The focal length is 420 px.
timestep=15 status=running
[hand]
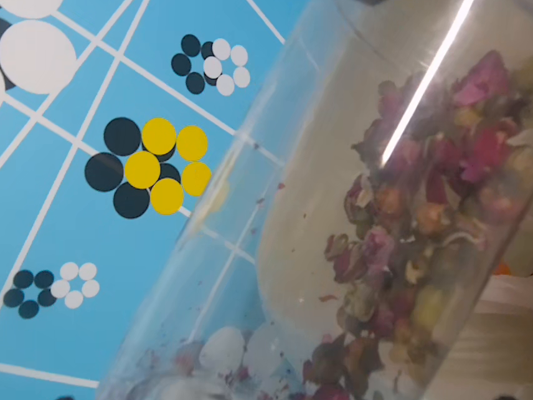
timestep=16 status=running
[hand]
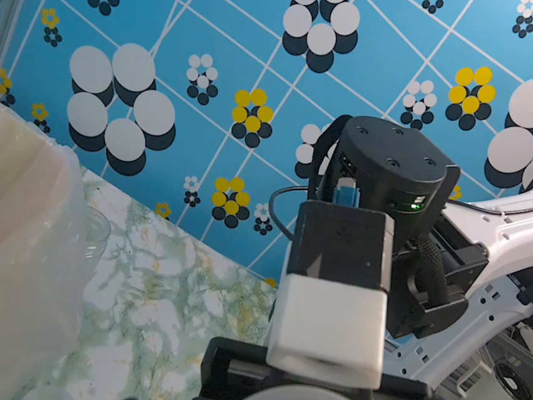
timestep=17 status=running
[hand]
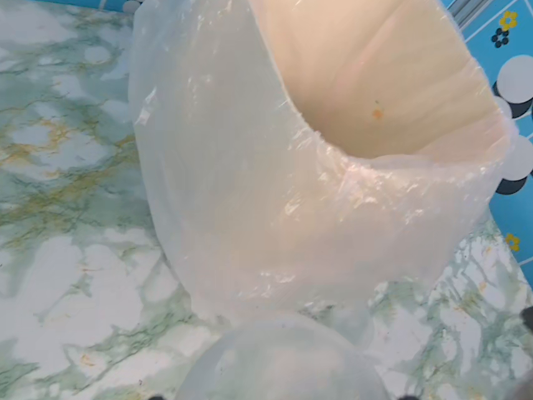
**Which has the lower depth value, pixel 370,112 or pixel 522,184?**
Pixel 370,112.

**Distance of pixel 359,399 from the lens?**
0.105 m.

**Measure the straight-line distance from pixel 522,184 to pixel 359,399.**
0.781 m.

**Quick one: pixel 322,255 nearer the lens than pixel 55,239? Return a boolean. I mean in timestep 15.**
True

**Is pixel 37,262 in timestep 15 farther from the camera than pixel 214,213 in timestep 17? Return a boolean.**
True

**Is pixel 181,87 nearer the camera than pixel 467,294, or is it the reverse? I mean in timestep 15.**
Pixel 467,294.

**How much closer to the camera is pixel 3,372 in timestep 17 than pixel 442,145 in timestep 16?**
0.410 m.

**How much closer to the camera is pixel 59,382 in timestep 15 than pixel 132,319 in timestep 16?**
0.216 m.

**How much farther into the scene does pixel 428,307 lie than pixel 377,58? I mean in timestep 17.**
0.178 m.

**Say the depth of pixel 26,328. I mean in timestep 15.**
0.356 m.

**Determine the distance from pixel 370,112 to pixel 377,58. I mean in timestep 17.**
0.048 m.

